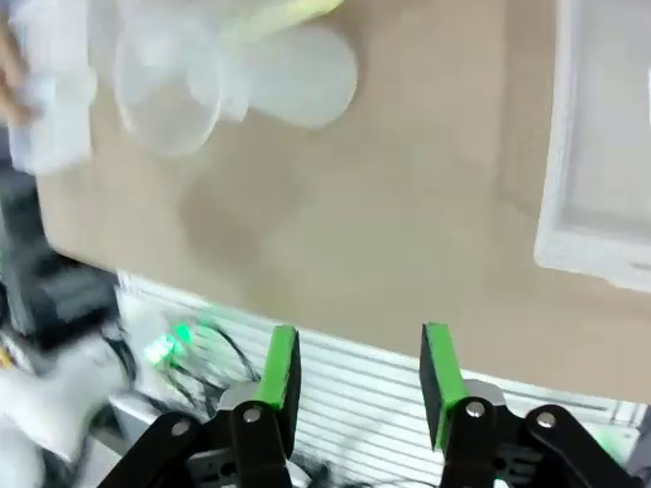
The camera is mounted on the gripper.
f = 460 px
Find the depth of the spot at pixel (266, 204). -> About 21.4 inches.
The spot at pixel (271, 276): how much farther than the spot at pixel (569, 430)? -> That's about 19.0 inches.
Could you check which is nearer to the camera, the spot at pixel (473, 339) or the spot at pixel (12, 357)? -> It looks like the spot at pixel (473, 339) is nearer.
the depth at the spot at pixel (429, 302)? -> I'd estimate 18.6 inches.
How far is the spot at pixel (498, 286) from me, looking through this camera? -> That's 16.9 inches.
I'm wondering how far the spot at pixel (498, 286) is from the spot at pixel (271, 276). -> I'd say 10.9 inches.
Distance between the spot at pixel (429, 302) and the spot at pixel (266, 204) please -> ~8.7 inches
